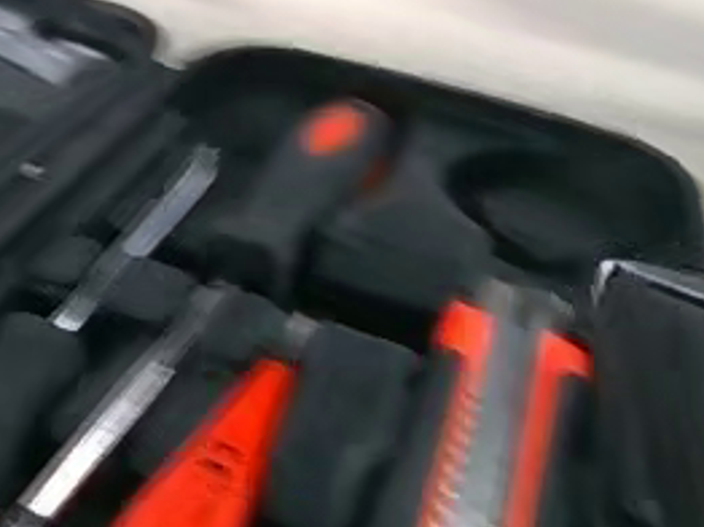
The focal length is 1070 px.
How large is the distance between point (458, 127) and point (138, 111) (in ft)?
0.292

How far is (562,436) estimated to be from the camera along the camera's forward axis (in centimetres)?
20.3

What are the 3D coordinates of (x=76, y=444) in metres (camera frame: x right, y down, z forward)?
(-0.048, 0.032, 0.180)

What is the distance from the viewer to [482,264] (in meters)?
0.247

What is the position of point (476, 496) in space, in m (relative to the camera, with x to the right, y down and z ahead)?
(0.020, 0.039, 0.183)

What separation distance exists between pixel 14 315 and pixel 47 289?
16 mm

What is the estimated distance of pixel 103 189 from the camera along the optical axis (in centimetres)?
24.6

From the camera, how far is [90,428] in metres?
0.183

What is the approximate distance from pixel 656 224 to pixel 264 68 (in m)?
0.113

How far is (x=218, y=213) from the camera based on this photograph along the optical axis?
0.797 feet

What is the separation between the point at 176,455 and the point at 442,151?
135 mm

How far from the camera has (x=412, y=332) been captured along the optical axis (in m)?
0.235

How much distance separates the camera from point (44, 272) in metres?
0.212

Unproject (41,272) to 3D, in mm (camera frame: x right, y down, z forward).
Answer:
(-63, 2, 212)

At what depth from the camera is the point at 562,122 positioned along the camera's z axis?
299mm

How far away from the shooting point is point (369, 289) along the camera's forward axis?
0.236 m
